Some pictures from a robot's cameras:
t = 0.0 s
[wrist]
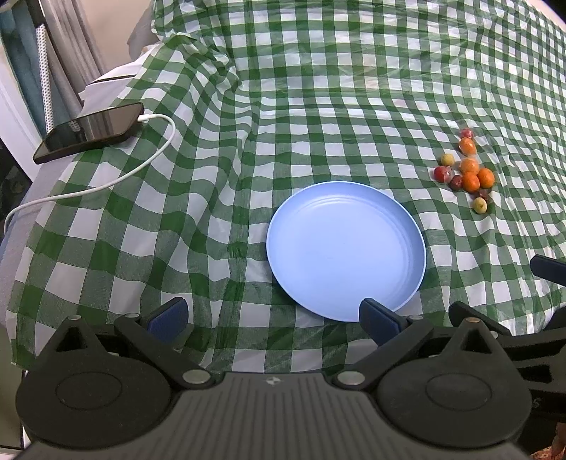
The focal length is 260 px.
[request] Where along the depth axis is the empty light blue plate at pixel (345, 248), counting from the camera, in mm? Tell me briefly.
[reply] Estimated at 326 millimetres.
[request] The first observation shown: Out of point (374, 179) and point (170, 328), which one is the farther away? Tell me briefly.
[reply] Point (374, 179), I'd say.
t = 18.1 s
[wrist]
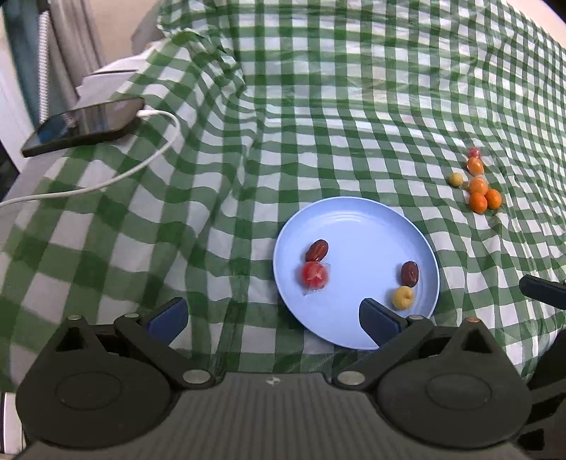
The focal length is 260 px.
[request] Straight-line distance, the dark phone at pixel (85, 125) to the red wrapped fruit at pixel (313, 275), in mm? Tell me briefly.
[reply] Straight line: 296 millimetres.
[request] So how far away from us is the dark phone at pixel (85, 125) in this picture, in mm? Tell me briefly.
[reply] Around 209 millimetres.
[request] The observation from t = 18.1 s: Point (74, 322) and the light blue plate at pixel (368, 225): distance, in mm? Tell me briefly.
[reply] Around 328 millimetres.
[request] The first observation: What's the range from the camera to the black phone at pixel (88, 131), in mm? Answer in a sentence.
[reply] It's about 241 millimetres away.
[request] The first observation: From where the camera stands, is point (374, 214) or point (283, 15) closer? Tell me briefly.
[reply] Going with point (374, 214).
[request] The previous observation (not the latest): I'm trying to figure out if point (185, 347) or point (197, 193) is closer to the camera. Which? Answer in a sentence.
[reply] Point (185, 347) sits closer.
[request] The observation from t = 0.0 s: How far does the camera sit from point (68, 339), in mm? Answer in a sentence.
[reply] I'd estimate 66 millimetres.
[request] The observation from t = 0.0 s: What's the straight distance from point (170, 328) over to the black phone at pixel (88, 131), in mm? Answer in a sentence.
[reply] They're about 276 millimetres apart.
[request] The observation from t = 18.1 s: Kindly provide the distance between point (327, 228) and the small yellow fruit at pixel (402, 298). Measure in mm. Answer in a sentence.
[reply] I get 128 millimetres.
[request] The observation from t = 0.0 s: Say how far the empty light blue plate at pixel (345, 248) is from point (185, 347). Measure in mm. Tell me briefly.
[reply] Looks like 221 millimetres.
